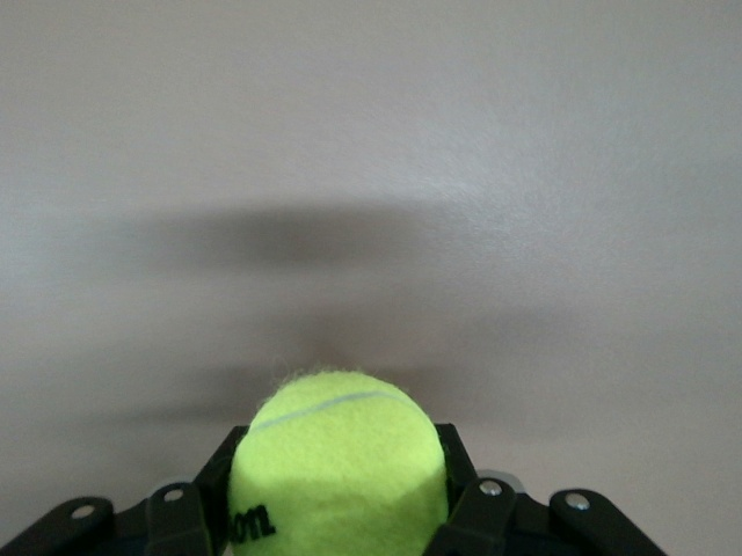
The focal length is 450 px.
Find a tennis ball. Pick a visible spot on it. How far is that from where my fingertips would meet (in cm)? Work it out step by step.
Where the fingertips would meet: pixel (344, 442), depth ≈ 16.4 cm
Tennis ball: pixel (339, 475), depth ≈ 11.2 cm
Ahead = object depth - fingertip depth = 11.2 - 16.4 = -5.2 cm
Right of the fingertips ≈ 0.2 cm
Down from the fingertips ≈ -1.0 cm
Total distance = sqrt(ahead^2 + right^2 + down^2) = sqrt((-5.2)^2 + 0.2^2 + (-1.0)^2) = 5.3 cm
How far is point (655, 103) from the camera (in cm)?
20.7
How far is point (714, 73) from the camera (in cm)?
20.5
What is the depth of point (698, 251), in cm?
21.6
